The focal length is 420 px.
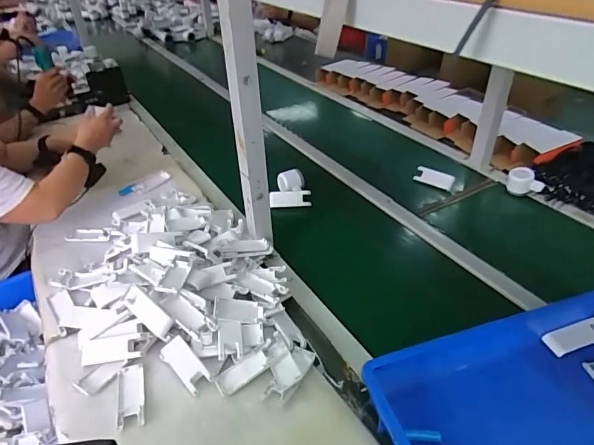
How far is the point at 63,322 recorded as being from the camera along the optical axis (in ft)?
2.399

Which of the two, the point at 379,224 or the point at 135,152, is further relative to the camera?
the point at 135,152

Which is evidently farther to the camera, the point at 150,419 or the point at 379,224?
the point at 379,224

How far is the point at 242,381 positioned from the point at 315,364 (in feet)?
0.386

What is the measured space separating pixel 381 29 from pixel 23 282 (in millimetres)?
920

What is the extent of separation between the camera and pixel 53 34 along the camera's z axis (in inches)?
93.77

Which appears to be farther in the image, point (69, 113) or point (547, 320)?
point (69, 113)

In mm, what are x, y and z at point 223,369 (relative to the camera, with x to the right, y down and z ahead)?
(-118, 235, 667)

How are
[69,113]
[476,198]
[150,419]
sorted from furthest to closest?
1. [69,113]
2. [476,198]
3. [150,419]

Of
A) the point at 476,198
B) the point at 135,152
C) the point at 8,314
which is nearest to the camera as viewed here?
the point at 8,314

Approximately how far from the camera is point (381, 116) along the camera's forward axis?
1487 millimetres

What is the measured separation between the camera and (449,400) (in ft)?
1.968

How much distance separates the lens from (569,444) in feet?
1.839

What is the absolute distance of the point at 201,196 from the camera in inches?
42.37

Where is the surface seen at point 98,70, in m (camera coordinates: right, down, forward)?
(-0.735, -0.563, 1.552)

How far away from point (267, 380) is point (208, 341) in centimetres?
11.7

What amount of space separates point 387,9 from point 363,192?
70.8 cm

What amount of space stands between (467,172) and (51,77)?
133.8 centimetres

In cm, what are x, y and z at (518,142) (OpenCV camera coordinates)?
(63.5, -22.9, 119.0)

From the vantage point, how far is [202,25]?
7.847 feet

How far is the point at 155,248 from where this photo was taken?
2.557 feet

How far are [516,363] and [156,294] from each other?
1.972ft

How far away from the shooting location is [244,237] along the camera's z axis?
86.2 centimetres
